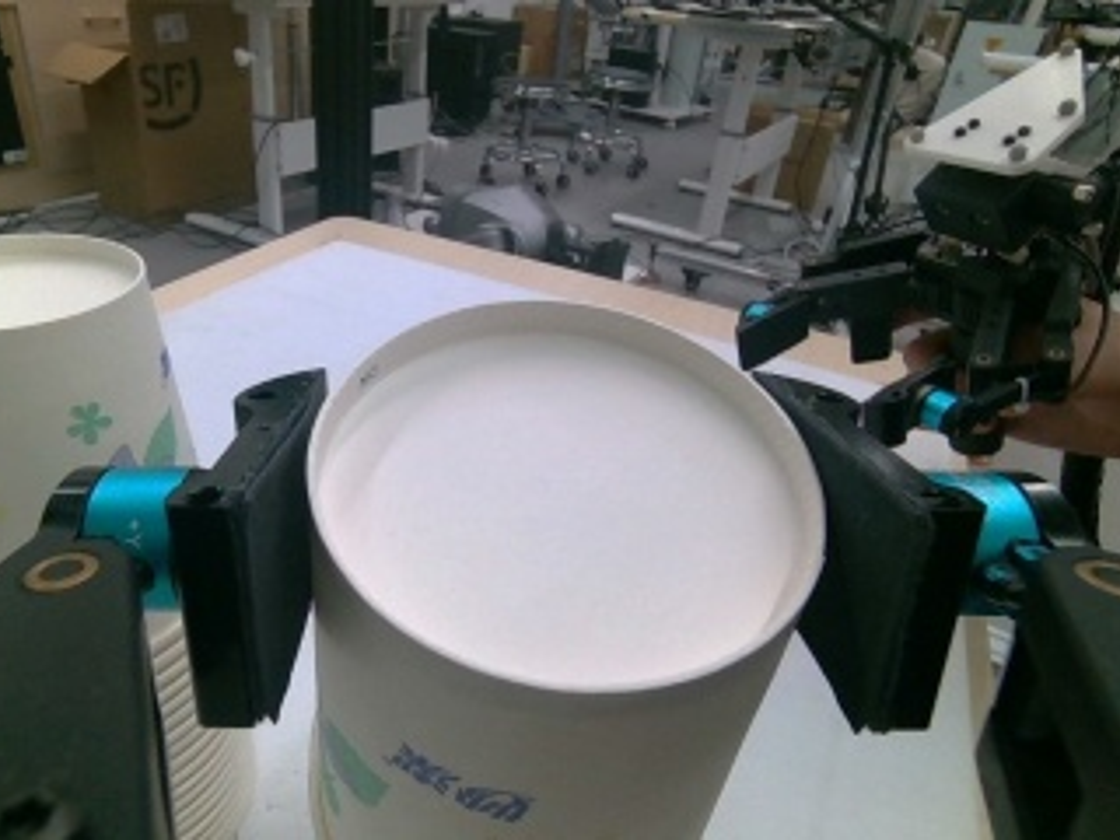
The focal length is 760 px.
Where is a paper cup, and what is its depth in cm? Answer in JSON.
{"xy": [565, 488], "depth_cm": 9.1}
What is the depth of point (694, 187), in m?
3.42
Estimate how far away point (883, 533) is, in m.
0.08
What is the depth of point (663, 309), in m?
0.64
